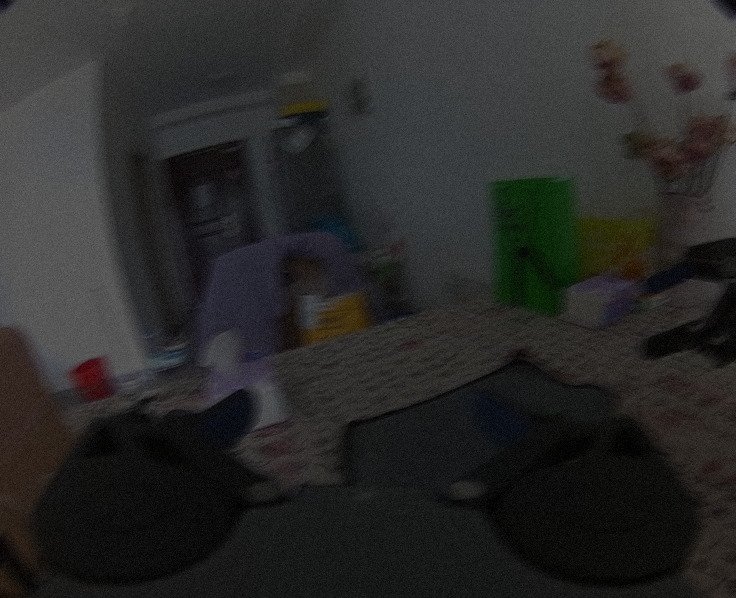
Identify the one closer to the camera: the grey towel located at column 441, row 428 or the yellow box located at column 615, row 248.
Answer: grey towel
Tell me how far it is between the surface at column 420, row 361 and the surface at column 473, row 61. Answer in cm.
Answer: 117.9
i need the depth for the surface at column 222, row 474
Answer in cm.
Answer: 6.2
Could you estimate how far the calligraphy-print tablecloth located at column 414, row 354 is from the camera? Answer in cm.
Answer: 58.0
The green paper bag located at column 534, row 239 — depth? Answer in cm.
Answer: 62.2
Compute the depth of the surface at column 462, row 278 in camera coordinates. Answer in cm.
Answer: 162.3
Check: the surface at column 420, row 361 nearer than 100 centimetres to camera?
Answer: yes
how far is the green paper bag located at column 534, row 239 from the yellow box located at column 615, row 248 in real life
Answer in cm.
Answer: 26.7
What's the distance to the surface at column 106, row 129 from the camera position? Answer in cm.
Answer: 196.5
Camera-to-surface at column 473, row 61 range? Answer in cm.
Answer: 102.7
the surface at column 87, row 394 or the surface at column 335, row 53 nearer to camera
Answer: surface at column 87, row 394
